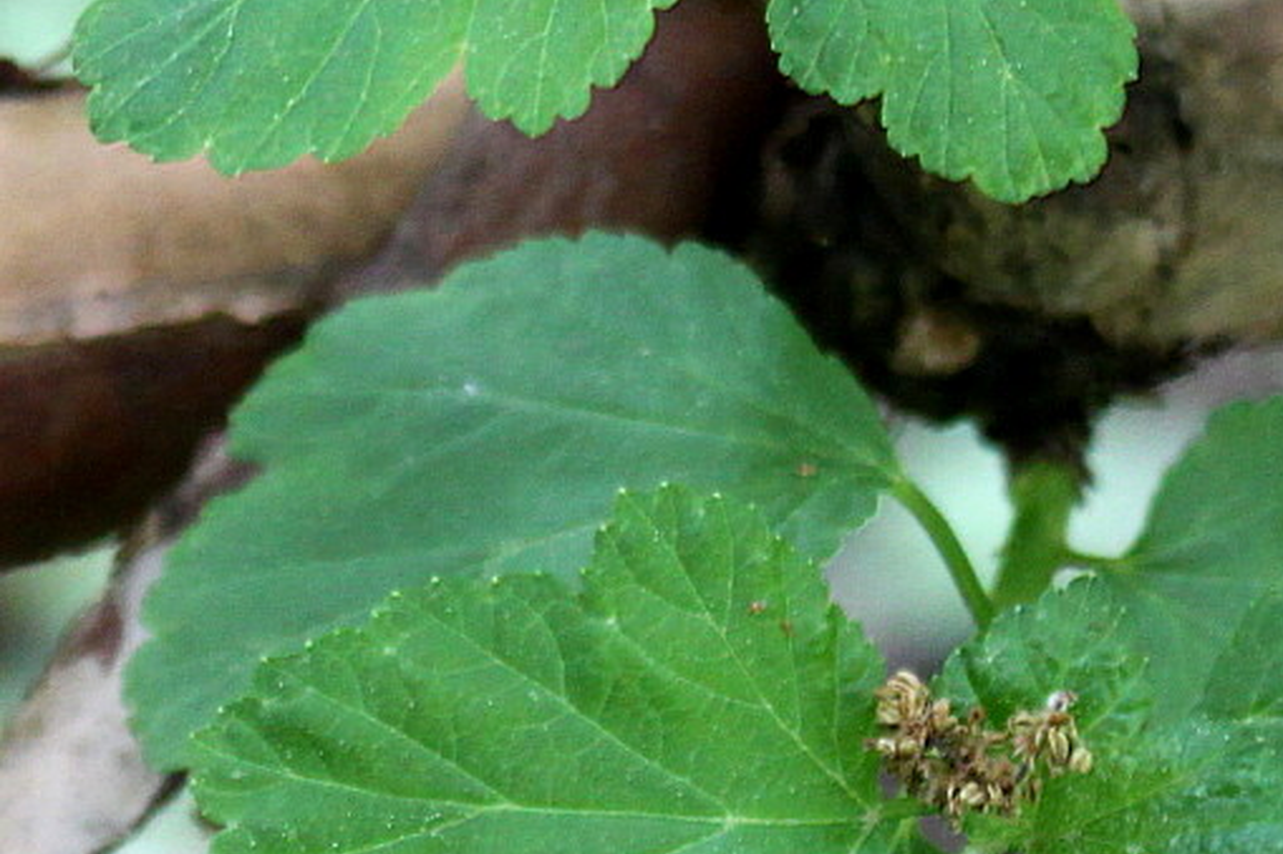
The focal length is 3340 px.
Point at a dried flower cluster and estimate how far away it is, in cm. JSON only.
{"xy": [974, 749], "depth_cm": 20.4}
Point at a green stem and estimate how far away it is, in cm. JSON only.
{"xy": [946, 547], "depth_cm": 22.8}
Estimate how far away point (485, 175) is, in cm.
25.0
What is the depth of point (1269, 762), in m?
0.202
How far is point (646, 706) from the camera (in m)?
0.198
